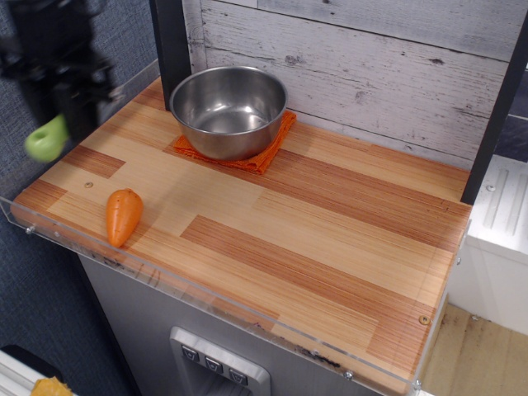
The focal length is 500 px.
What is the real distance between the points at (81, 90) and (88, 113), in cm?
3.1
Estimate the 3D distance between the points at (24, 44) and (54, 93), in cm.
5.0
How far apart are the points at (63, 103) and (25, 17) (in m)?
0.059
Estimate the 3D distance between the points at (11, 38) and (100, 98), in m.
0.081
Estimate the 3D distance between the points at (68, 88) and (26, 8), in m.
0.054
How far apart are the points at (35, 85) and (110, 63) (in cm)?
6.4
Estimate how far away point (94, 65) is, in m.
0.328
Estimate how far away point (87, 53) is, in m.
0.340
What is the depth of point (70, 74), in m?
0.340
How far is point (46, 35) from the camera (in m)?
0.319
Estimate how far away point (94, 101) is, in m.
0.371
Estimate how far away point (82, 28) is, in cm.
34.6
